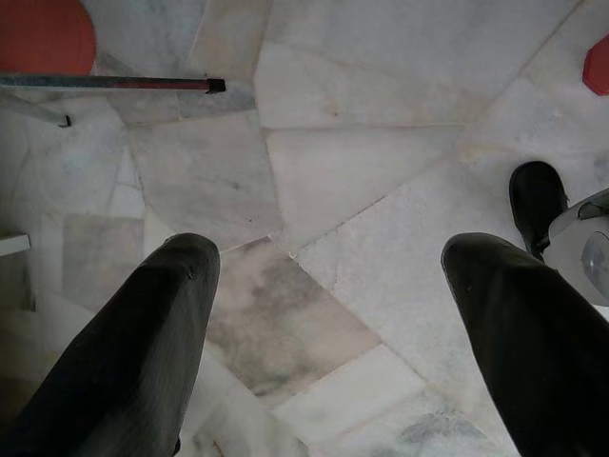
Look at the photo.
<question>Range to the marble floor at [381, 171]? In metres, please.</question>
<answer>Approx. 0.640 m</answer>
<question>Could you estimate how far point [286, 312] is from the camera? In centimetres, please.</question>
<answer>Approx. 75.0 cm</answer>
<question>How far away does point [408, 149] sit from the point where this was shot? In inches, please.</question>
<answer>Approx. 24.4 in</answer>
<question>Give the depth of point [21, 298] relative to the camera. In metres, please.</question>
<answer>Approx. 1.047 m</answer>
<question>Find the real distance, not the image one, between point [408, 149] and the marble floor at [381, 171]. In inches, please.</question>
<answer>Approx. 2.2 in</answer>
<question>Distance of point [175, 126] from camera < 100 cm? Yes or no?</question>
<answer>Yes</answer>
